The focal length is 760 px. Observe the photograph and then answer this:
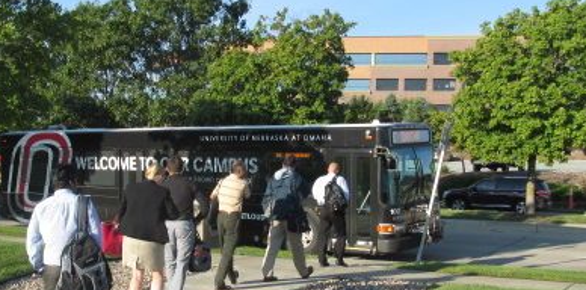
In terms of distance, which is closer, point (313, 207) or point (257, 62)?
point (313, 207)

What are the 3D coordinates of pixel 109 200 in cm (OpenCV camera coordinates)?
(-404, 121, 1647)

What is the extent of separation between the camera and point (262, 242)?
15049mm

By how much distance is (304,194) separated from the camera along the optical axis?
10.6 metres

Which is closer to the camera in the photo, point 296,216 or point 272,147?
point 296,216

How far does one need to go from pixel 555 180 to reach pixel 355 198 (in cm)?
2328

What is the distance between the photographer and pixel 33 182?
712 inches

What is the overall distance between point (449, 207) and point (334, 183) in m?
19.5

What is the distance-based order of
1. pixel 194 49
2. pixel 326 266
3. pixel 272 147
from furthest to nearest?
pixel 194 49
pixel 272 147
pixel 326 266

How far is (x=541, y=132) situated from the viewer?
24361mm

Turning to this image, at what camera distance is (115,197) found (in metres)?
16.4

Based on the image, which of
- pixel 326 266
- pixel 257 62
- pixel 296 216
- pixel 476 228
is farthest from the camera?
pixel 257 62

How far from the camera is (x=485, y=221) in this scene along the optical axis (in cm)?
2372

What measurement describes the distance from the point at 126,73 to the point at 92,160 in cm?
1593

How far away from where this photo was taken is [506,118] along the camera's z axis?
24557mm

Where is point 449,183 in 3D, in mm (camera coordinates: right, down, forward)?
(7339, 1839, 36716)

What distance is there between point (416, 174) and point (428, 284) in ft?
14.8

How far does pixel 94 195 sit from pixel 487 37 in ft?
49.0

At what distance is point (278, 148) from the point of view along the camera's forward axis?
1493cm

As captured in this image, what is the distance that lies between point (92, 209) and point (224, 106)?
823 inches

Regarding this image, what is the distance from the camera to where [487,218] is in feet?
81.8

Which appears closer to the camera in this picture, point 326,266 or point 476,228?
point 326,266

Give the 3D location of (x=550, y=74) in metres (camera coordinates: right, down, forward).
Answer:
(7.96, -2.16, 24.63)
